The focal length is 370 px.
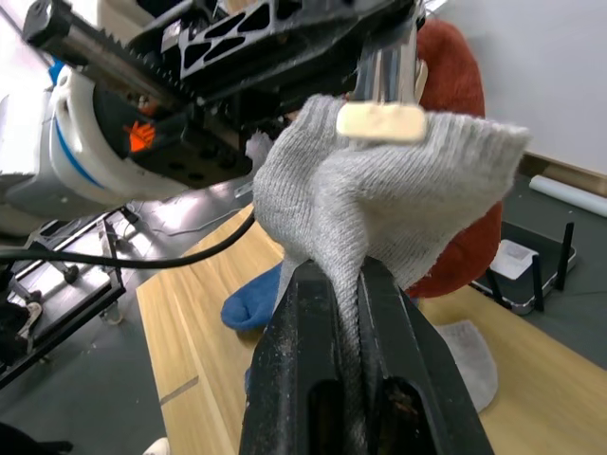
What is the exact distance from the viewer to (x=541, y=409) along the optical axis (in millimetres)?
237

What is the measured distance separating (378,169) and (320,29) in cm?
4.2

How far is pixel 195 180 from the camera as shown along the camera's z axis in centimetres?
14.6

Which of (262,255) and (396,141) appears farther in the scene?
(262,255)

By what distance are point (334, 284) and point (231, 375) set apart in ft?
1.077

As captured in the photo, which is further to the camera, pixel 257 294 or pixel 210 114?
pixel 257 294

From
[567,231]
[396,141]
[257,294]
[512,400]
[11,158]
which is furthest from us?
[567,231]

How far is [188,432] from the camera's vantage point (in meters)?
0.339

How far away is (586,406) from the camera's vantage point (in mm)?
228

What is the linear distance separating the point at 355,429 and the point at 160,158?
107 mm

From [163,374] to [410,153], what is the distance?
0.412 m

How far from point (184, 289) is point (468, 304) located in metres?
0.355

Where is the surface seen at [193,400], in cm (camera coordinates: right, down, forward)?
(-10.9, 17.4, 36.4)

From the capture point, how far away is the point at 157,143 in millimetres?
122

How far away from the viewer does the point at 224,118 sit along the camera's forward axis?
12.4 cm

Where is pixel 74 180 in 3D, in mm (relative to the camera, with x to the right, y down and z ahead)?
(-97, -19, 155)

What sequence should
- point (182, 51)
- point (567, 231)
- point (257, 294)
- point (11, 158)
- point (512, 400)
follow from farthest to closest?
point (567, 231)
point (257, 294)
point (512, 400)
point (11, 158)
point (182, 51)

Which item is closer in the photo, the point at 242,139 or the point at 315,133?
the point at 315,133

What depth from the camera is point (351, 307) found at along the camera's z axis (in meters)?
0.074

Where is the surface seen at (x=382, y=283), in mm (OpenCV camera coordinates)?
(16, 12, 73)

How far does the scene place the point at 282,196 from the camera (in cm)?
9.5

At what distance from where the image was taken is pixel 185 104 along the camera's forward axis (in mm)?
113

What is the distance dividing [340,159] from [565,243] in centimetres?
95.6
